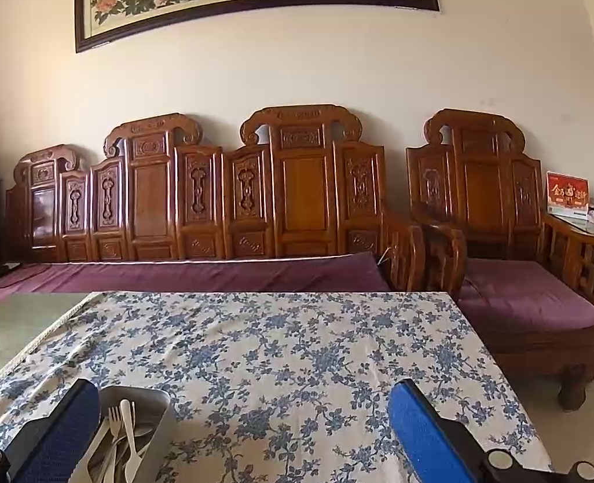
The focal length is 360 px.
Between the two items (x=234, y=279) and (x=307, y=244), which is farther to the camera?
(x=307, y=244)

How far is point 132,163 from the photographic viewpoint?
5.157ft

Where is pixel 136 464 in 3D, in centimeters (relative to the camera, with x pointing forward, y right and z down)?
(35.6, -19.9, 28.3)

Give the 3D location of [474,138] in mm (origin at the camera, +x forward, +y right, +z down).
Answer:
(1435, 813, -480)

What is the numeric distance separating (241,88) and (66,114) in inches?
38.63

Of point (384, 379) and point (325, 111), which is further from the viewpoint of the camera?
point (325, 111)

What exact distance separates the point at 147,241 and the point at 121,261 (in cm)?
18.2

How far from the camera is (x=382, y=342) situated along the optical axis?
665 mm

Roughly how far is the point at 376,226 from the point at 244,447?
120.6 cm

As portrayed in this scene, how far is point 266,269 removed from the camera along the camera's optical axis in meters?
1.384

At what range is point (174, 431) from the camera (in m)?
0.428

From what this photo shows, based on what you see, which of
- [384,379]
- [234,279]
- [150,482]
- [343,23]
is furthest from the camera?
[343,23]

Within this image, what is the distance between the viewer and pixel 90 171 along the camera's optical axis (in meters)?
1.597

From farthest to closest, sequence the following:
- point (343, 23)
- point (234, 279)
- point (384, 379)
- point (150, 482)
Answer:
point (343, 23) → point (234, 279) → point (384, 379) → point (150, 482)

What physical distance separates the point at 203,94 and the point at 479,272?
1399 millimetres

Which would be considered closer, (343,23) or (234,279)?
(234,279)

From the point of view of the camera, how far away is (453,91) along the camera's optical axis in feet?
4.727

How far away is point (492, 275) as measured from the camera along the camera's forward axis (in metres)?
1.208

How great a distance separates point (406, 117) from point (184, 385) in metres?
1.422

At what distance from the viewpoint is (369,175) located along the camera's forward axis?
1494 millimetres

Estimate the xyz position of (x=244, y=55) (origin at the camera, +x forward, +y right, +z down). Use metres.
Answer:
(1.476, -0.212, -0.865)

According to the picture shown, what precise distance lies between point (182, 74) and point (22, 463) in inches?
68.96

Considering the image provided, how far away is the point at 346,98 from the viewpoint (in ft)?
4.916
